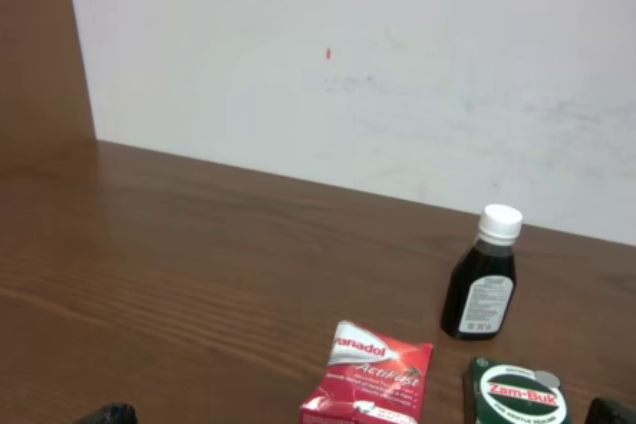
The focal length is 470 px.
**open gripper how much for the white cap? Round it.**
Around 3 cm across.

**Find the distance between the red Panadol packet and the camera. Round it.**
27 cm, roughly.

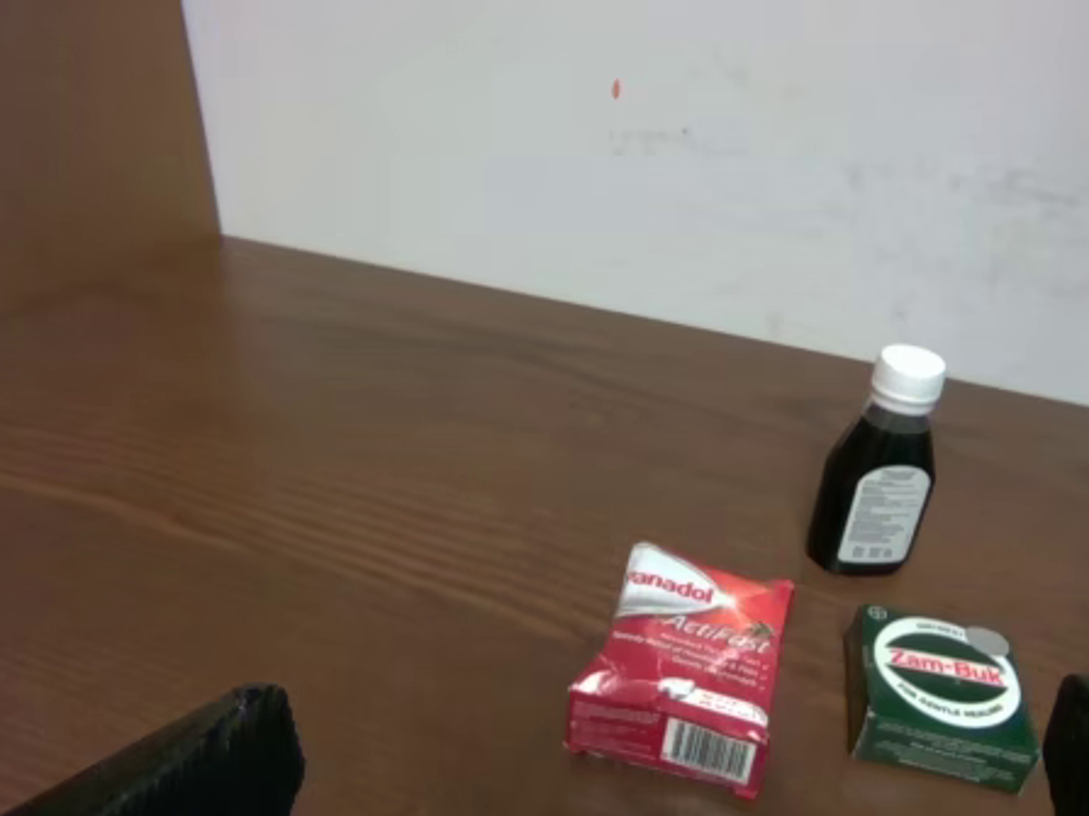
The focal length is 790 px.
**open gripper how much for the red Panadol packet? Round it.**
Around 6 cm across.

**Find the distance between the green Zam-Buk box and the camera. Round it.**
29 cm, roughly.

